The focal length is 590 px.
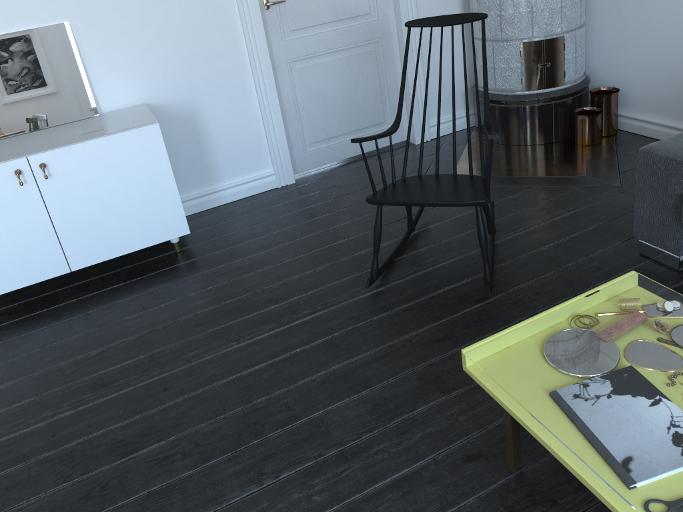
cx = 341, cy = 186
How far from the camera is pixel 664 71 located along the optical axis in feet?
11.2

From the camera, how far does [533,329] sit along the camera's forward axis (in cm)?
1068

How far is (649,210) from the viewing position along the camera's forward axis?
7.67 ft

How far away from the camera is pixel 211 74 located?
11.3 ft

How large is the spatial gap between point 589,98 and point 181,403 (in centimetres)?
325

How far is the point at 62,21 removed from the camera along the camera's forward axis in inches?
120

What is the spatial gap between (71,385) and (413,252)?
1.55 m

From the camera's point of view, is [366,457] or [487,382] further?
[366,457]

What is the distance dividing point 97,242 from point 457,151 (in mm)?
2286

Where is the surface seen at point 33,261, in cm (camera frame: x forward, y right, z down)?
(281, -148, 36)

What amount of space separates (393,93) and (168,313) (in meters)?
2.19

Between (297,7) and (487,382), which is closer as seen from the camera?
(487,382)

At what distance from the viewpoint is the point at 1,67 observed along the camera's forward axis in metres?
2.99

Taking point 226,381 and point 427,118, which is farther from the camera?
point 427,118

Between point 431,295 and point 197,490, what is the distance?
117cm

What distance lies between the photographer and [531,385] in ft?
33.3

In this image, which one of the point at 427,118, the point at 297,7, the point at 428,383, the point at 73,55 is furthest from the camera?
the point at 427,118

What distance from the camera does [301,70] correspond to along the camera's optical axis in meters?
3.73

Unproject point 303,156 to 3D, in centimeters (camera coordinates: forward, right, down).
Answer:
(391, -25, -20)

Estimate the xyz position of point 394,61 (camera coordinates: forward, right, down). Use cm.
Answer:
(398, 36, -85)

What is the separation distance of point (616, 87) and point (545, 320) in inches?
311

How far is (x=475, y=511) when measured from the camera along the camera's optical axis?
4.99 ft

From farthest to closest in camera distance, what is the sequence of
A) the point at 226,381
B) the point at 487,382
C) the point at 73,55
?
the point at 73,55, the point at 226,381, the point at 487,382
